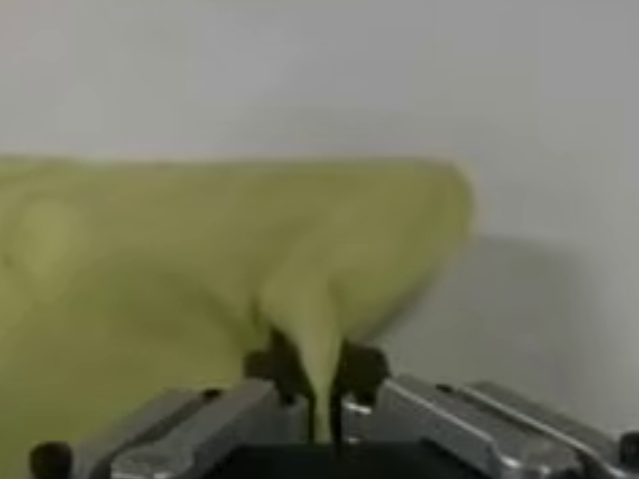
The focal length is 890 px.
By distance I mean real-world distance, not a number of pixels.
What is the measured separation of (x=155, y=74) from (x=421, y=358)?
23.8 centimetres

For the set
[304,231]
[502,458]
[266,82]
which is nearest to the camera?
[502,458]

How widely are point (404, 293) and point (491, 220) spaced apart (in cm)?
3.8

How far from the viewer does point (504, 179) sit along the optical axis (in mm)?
290

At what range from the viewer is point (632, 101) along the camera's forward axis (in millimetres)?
298

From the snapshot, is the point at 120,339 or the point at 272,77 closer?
the point at 120,339

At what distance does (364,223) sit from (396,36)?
0.143 metres

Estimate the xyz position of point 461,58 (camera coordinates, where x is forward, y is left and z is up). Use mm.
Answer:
(351, -57, 73)

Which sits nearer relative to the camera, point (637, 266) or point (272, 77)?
point (637, 266)

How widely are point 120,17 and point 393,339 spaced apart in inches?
12.48

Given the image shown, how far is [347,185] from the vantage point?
28.2cm

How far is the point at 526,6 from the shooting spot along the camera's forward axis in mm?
363

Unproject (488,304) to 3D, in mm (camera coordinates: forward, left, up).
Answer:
(254, -48, -18)

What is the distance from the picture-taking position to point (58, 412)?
0.264 metres

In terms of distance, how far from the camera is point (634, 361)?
0.740 feet

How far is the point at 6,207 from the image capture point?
12.64 inches

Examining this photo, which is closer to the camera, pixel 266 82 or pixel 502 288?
pixel 502 288

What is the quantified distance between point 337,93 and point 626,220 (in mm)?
142

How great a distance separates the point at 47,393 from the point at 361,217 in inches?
4.18

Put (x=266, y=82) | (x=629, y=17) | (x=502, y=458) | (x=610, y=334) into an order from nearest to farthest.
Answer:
(x=502, y=458) → (x=610, y=334) → (x=629, y=17) → (x=266, y=82)

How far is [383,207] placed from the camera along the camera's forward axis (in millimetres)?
269

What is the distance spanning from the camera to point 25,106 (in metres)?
0.448

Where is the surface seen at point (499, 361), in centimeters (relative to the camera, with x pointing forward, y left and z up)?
(23.8, -4.7, -3.1)
